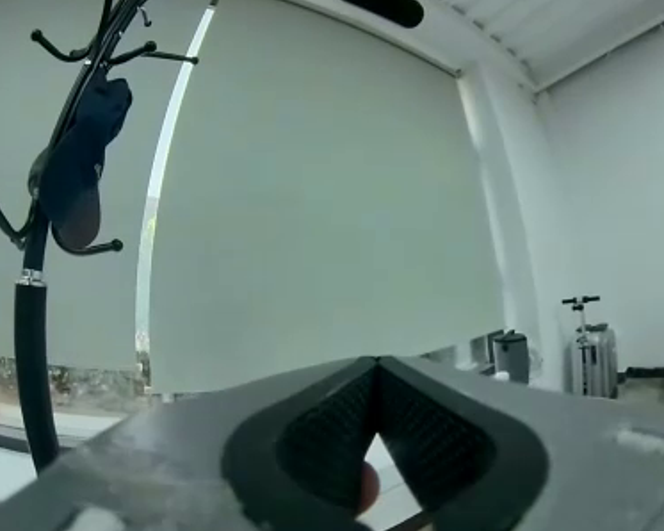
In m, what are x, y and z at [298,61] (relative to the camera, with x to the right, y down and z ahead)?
(-0.189, -0.963, 1.059)

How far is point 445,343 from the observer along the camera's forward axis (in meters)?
1.204

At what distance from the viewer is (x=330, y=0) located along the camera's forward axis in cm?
108.7

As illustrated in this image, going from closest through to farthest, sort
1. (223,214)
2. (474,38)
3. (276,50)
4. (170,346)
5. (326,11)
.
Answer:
(170,346) < (223,214) < (276,50) < (326,11) < (474,38)

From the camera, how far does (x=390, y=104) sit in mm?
1253

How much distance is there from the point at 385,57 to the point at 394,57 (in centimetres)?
8.4

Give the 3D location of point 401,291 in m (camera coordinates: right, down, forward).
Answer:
(0.296, 0.116, 1.135)

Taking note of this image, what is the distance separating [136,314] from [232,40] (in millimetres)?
1182

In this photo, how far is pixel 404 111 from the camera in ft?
4.226

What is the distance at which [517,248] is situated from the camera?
1.329 m

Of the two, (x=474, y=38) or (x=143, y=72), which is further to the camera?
(x=474, y=38)

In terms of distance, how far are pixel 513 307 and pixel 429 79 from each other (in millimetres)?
1559

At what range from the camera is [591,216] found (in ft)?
4.956

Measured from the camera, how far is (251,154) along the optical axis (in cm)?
94.5

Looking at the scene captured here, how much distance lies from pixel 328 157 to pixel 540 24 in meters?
2.132

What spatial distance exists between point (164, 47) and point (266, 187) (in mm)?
785

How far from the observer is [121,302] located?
74.0 centimetres

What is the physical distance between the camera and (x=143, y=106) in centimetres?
79.5

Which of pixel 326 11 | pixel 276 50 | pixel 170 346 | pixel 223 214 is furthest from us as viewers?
pixel 326 11

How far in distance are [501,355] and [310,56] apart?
5.982 ft

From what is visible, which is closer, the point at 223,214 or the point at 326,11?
the point at 223,214

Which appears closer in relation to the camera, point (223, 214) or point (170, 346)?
point (170, 346)

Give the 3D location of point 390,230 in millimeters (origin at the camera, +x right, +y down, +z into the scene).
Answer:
(258, -150, 1151)
